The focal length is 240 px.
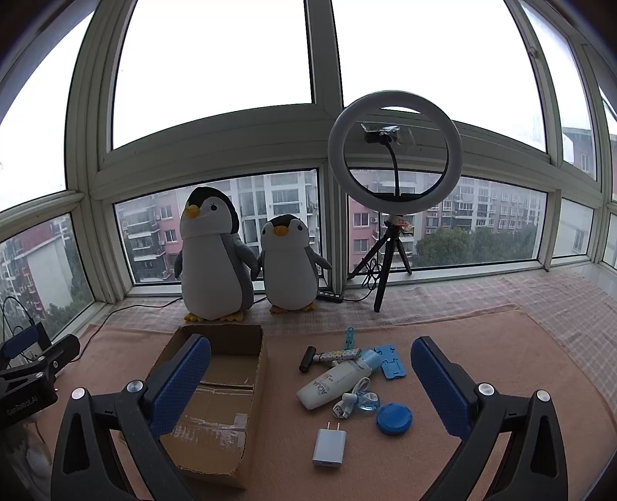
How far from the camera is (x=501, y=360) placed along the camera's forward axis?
1.024ft

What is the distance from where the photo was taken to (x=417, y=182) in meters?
0.557

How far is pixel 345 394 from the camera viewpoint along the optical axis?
289mm

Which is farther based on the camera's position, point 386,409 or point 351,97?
point 351,97

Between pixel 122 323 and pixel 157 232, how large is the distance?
28.6 cm

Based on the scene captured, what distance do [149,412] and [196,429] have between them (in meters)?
0.285

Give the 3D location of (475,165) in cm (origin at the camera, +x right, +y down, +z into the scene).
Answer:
(43.8, -26.9, 47.5)

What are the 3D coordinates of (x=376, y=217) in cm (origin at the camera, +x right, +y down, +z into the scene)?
(17.5, -13.1, 59.6)

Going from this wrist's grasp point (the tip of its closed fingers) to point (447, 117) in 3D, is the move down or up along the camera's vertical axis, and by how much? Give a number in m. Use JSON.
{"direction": "up", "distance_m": 0.287}

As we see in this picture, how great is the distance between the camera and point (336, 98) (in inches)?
16.92

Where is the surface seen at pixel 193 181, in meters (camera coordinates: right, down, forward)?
(-0.291, -0.217, 0.521)

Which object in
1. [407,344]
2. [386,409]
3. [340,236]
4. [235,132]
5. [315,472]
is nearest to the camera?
[315,472]

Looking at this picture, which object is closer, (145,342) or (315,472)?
(315,472)

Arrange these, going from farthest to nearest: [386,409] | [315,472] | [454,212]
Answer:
[454,212]
[386,409]
[315,472]

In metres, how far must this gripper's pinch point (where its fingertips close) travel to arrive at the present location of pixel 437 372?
0.071

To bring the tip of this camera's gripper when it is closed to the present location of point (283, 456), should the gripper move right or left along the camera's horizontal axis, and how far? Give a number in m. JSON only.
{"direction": "left", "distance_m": 0.034}

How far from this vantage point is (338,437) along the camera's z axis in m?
0.234

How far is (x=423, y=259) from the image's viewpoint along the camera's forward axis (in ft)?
2.153

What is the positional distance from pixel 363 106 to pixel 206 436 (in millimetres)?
550

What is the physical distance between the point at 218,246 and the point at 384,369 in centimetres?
40.2

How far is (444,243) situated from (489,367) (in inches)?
16.70

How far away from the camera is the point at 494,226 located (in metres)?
0.616

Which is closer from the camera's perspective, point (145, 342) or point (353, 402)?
point (353, 402)

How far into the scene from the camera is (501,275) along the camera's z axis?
2.031 feet

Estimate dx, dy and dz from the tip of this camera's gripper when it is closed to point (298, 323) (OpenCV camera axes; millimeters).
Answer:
(-26, 84, 377)

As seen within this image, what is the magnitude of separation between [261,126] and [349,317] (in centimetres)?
46.3

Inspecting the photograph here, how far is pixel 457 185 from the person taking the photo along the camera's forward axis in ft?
1.864
